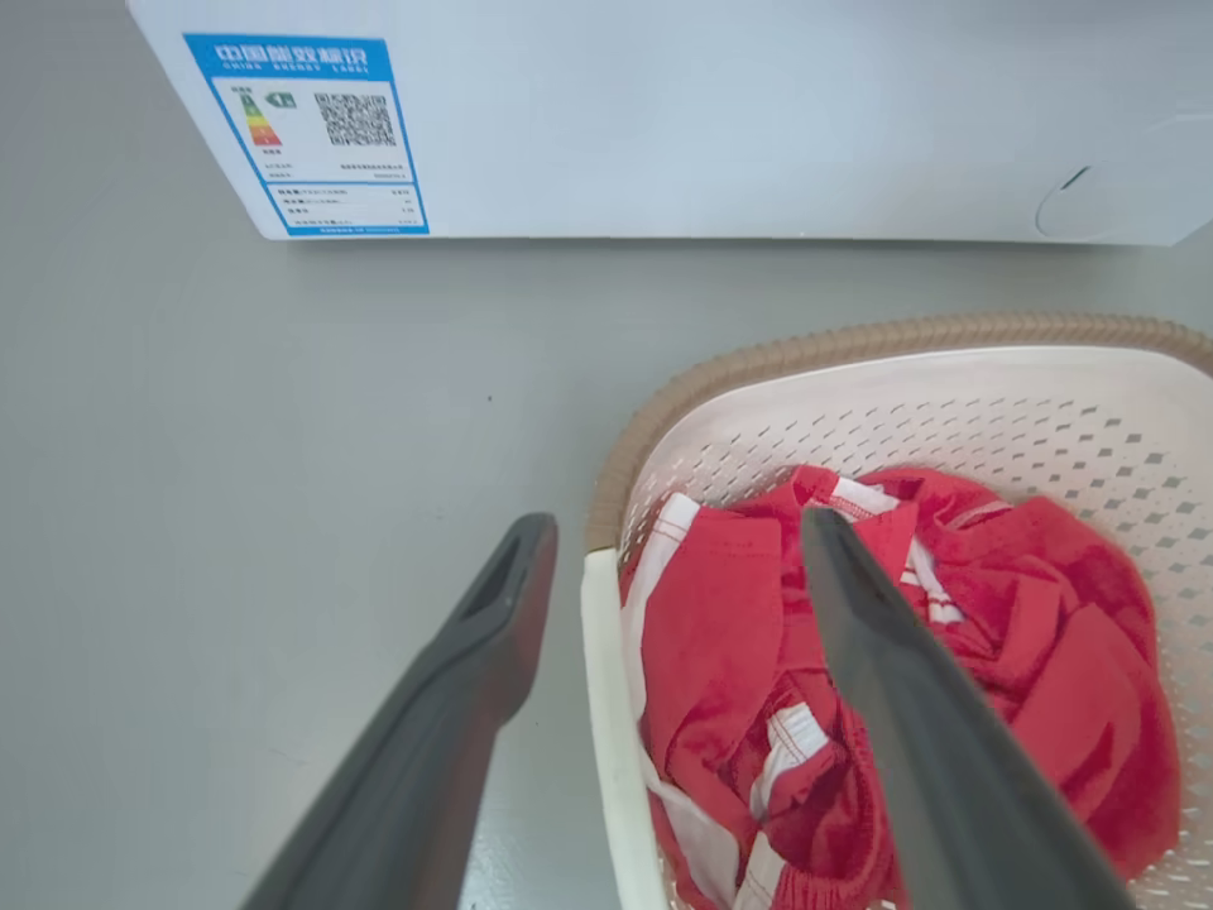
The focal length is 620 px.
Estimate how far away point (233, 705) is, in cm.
27.8
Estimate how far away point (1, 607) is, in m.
0.268
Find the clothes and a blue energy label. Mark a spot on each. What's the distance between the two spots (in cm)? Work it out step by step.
Clothes: pixel (1020, 607), depth: about 29.8 cm
Blue energy label: pixel (306, 132), depth: about 28.4 cm
Offset across the image: about 40.5 cm
Depth offset = 29.8 - 28.4 = 1.4 cm
Straight-line distance = sqrt(offset across the image^2 + depth offset^2) = sqrt(40.5^2 + 1.4^2) = 40.5 cm
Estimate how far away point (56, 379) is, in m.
0.301
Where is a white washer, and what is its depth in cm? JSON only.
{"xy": [767, 115], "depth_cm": 32.2}
